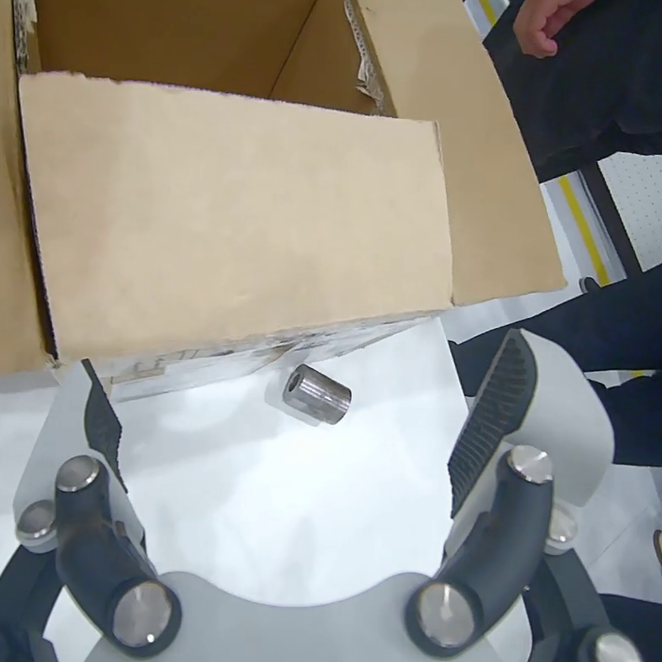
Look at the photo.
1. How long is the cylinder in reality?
~0.056m
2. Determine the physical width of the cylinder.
~0.036m
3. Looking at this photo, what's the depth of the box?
~0.189m
